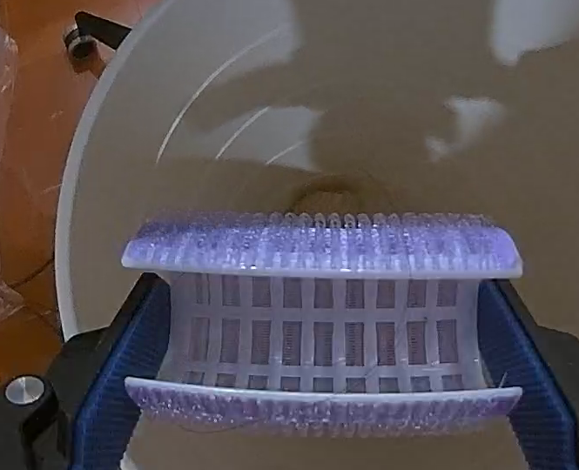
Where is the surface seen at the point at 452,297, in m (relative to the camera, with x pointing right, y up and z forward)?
(0.033, -0.013, 0.106)

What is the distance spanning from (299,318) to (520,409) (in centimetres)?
4.7

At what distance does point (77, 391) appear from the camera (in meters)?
0.077

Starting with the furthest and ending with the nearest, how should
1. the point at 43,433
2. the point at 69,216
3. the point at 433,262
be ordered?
the point at 69,216 > the point at 433,262 > the point at 43,433

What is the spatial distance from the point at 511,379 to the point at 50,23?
108.9cm

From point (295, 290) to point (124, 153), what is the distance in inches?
3.70

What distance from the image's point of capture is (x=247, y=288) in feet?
0.359

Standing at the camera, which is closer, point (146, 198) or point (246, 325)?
point (246, 325)

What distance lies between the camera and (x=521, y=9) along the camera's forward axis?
19.5cm

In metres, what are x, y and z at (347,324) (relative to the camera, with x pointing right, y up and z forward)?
(0.012, -0.018, 0.108)

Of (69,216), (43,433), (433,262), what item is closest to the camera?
(43,433)

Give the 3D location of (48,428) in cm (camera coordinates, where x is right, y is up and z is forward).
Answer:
(-3.6, -3.0, 7.1)

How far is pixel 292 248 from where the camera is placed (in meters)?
0.103

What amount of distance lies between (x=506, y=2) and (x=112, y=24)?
0.856 meters

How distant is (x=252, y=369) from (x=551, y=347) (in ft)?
0.185

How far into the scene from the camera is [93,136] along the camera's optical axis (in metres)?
0.164

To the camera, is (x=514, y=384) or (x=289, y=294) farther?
(x=289, y=294)

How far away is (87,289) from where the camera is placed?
6.29 inches

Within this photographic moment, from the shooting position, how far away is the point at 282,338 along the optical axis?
0.107m

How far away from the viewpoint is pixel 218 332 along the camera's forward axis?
0.110 metres

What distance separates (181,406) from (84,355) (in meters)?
0.018

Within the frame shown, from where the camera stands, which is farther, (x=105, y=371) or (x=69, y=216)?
(x=69, y=216)

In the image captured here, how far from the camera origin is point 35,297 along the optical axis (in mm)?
826
